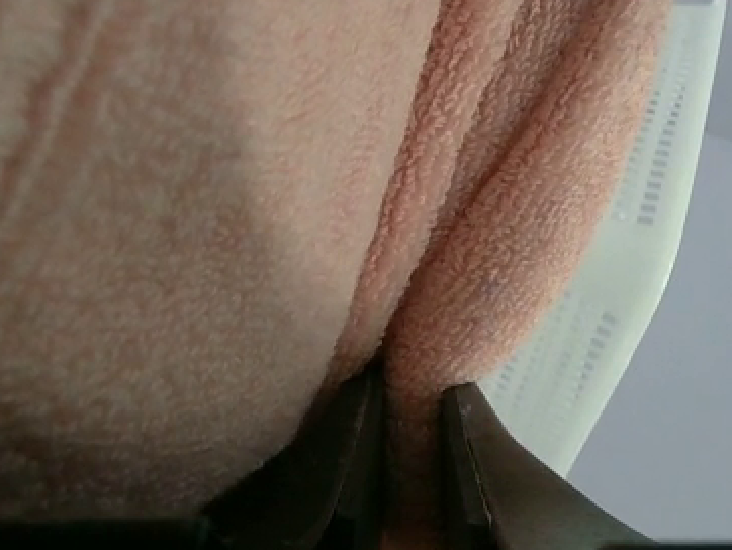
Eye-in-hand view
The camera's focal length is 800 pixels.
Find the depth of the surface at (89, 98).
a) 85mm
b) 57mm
b)

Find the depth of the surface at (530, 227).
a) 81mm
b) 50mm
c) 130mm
c)

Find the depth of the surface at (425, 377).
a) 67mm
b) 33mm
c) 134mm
c)

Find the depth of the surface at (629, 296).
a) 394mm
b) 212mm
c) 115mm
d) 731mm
a)

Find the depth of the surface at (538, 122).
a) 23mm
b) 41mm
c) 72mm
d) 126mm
d)

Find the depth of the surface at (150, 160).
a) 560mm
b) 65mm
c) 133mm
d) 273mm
b)

